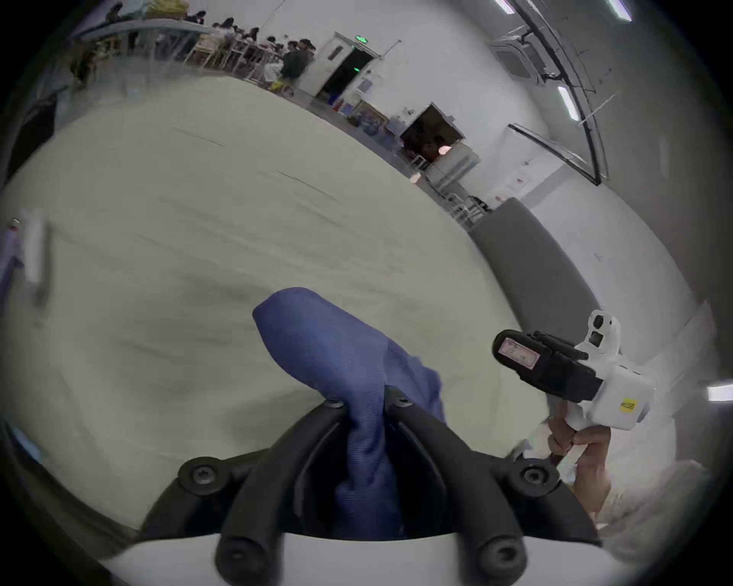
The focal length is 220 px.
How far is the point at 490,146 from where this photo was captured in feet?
18.421

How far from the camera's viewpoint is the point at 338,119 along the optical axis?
4.160 metres

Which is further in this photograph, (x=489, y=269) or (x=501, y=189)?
(x=501, y=189)

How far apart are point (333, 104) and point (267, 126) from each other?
6560 millimetres

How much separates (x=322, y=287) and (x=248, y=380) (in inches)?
6.19

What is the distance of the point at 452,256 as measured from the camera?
0.816 meters

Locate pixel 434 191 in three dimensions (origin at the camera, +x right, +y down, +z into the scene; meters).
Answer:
(2.070, -3.136, 5.976)

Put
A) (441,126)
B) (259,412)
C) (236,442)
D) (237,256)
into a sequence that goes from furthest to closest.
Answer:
1. (441,126)
2. (237,256)
3. (259,412)
4. (236,442)

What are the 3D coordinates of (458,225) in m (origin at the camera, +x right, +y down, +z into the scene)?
(0.667, -0.498, 1.450)

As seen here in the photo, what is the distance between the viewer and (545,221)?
563.7 cm

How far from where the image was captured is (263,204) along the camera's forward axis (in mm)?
300

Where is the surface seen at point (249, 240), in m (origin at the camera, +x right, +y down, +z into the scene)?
(-0.152, -0.069, 0.250)

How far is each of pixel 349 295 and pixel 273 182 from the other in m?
0.256

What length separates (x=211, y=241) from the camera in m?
0.211

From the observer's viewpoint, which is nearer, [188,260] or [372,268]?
[188,260]

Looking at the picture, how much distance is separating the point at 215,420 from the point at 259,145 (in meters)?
0.536

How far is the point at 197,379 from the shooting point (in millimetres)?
138

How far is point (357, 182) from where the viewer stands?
610mm

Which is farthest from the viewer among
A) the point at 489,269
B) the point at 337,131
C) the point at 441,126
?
the point at 441,126

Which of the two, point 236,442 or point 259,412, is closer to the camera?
point 236,442

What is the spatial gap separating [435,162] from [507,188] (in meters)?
3.015

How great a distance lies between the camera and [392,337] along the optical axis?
12.77 inches

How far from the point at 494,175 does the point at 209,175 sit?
29.747 ft
